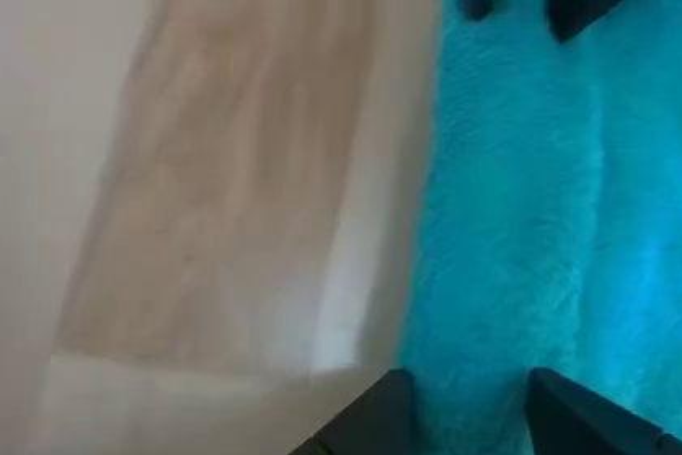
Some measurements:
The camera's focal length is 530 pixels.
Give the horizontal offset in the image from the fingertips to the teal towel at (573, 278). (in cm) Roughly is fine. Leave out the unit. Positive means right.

3

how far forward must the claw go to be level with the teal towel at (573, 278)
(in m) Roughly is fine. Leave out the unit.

0.03

